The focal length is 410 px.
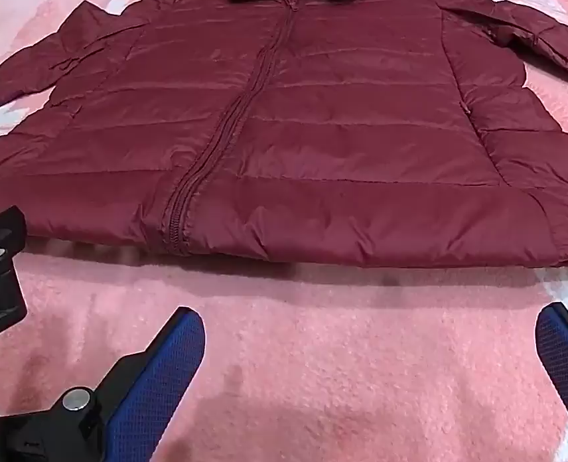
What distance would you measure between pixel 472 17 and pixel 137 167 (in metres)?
0.40

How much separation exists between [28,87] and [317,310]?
460mm

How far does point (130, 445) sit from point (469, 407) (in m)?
0.14

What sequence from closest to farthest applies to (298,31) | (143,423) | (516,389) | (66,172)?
(143,423)
(516,389)
(66,172)
(298,31)

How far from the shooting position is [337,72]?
1.053 feet

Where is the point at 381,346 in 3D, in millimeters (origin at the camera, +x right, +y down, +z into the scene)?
(43, 54, 182)

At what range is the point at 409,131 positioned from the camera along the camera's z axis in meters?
0.25

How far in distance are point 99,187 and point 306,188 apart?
4.79 inches

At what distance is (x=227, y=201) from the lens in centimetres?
20.2

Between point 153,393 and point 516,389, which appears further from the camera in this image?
point 516,389

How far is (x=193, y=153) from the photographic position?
0.24m

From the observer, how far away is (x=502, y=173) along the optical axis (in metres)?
0.22

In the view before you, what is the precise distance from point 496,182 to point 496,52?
7.87 inches

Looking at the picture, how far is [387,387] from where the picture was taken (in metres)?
0.17

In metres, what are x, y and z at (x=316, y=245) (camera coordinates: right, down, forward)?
(0.015, 0.007, 0.184)

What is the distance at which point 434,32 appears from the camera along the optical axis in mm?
378

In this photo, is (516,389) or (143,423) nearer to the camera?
(143,423)

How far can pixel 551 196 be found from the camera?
190 millimetres

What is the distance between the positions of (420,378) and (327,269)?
2.87 inches

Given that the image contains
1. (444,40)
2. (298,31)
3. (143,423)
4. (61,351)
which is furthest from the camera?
(298,31)

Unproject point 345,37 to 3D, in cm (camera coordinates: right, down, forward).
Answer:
(5.6, -19.5, 37.9)

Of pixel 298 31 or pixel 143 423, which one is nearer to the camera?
pixel 143 423

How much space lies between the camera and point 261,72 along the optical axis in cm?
34.4
